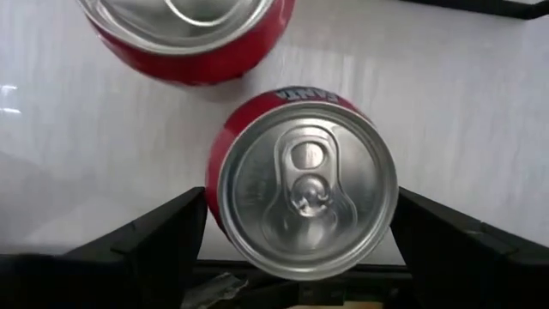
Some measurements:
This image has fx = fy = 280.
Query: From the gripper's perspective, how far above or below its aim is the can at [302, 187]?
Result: up: 0.7 inches
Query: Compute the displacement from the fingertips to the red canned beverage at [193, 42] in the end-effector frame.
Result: left: 1.2 inches; up: 2.3 inches; back: 0.8 inches
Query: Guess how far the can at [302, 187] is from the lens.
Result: 3.2 inches
